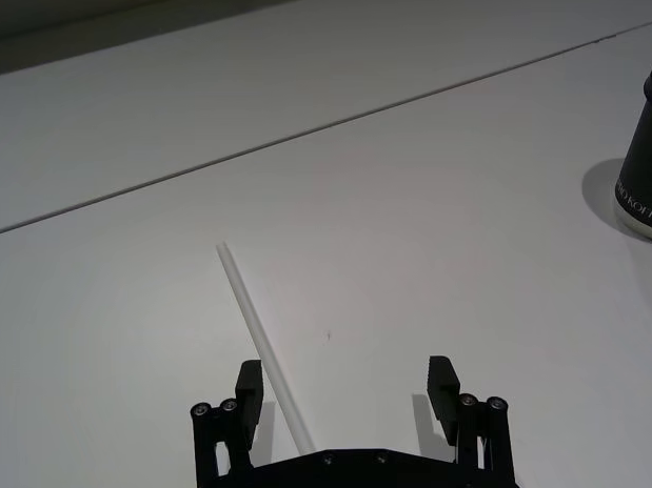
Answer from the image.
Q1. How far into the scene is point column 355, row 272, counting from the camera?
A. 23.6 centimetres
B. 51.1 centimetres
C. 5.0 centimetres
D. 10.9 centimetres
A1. A. 23.6 centimetres

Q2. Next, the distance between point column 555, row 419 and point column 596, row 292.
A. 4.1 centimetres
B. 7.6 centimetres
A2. B. 7.6 centimetres

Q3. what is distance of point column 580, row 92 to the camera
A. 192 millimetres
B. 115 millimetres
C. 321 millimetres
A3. C. 321 millimetres

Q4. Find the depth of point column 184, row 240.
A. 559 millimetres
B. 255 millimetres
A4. B. 255 millimetres

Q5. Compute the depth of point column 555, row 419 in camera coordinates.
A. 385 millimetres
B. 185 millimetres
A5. B. 185 millimetres

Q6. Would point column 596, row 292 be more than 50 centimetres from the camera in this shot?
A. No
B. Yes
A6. A. No

